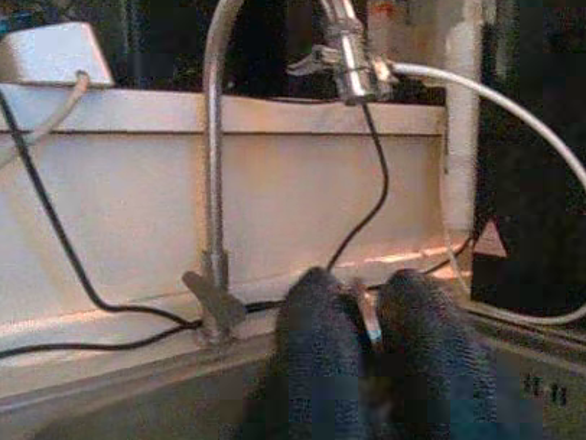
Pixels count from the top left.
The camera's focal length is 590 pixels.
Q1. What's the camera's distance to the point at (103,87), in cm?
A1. 50.2 centimetres.

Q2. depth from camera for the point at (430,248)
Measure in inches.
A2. 32.2 inches.

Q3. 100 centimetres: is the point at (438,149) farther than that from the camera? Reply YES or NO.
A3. NO.

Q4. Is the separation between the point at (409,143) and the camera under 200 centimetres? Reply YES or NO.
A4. YES.

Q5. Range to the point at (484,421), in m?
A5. 0.062 metres.

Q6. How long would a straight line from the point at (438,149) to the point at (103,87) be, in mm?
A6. 462 millimetres.

